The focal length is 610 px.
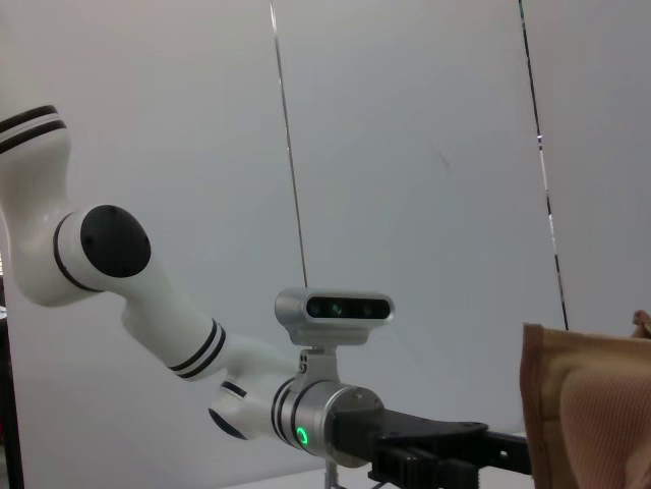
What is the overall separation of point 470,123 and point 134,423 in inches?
25.62

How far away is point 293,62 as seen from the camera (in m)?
0.90

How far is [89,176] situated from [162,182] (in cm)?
9.3

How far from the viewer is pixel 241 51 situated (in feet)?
2.89

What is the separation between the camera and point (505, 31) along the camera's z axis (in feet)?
3.21

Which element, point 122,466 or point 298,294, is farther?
point 122,466

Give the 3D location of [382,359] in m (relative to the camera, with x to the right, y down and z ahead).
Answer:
(0.074, 0.165, 0.901)

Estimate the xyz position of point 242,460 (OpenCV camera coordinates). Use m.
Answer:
(-0.123, 0.295, 0.851)

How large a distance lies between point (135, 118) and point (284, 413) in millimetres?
516

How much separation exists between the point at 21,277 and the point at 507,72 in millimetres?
770

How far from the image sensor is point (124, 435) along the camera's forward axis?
0.82m

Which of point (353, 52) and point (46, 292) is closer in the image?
point (46, 292)

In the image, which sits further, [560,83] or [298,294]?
[560,83]

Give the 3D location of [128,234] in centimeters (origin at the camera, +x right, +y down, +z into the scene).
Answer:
(-15.9, -0.9, 48.4)

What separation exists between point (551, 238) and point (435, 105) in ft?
0.91

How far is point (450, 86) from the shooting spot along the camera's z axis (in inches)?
37.51

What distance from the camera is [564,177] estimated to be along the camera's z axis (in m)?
0.95

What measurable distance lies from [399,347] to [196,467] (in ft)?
1.07

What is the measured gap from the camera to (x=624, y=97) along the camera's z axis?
0.88 m

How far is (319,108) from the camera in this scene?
90.4 centimetres

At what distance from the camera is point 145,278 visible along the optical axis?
19.69 inches
